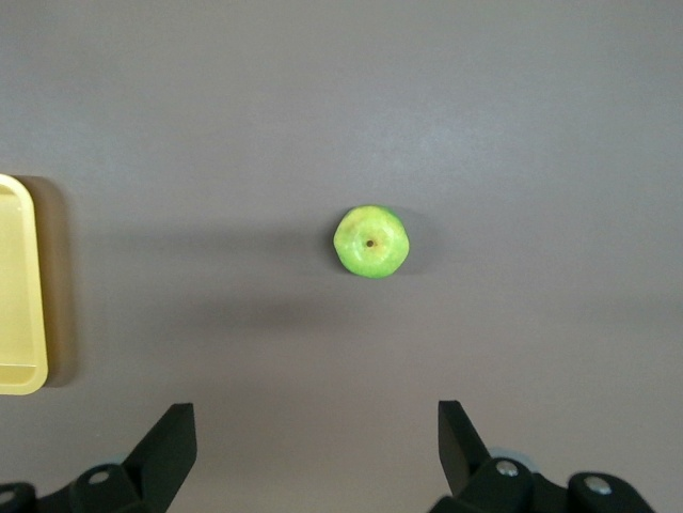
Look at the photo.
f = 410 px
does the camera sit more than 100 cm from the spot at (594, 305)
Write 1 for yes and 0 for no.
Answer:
0
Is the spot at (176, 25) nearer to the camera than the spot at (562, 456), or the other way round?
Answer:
The spot at (176, 25).
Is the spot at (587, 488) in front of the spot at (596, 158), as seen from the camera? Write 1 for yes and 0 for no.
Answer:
1
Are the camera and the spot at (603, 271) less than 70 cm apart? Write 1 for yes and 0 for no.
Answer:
1
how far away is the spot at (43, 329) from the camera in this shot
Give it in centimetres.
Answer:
48.7 cm.
